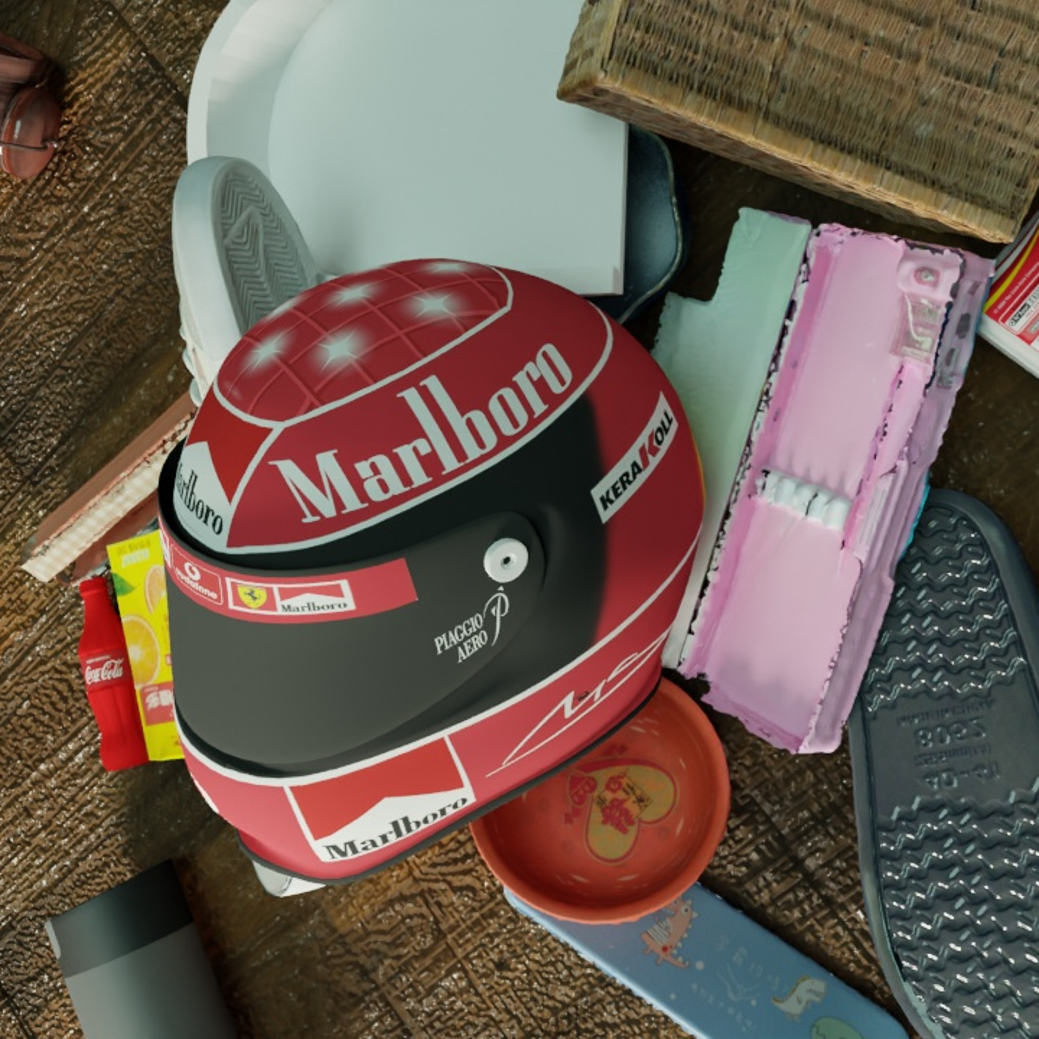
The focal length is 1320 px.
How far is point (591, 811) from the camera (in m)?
0.645
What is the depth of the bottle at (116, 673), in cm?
82.4
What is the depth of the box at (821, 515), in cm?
62.5
